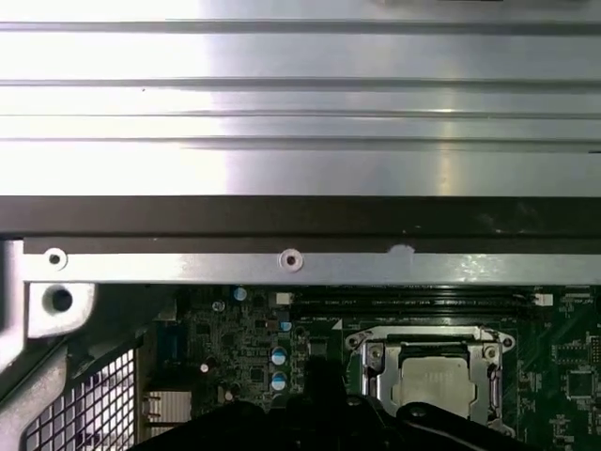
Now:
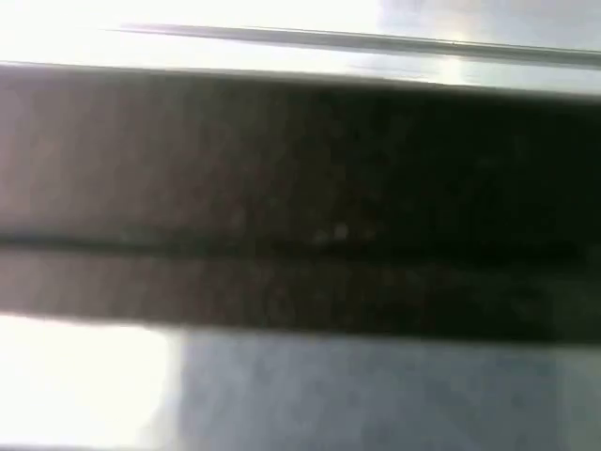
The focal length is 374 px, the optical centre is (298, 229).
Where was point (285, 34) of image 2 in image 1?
[402, 83]
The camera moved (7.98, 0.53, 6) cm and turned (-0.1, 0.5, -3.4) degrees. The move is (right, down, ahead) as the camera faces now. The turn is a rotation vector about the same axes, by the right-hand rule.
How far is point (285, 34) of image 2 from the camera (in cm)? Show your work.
Same point in image 1: (402, 83)
Lens distortion: small
Without the rotation = (402, 83) rotated by (0.1, -0.5, 3.4) degrees = (407, 89)
Parallax in x = 407 − 285 = 122 px
Pixels from centre = 407 − 298 = 109 px
Depth = (focal length × move right − pixels from centre × move ahead) ÷ parallax = (374 × 7.98 − 109 × 6) ÷ 122 = (2984.52 − 654) ÷ 122 = 2330.52 ÷ 122 = 19.1 cm
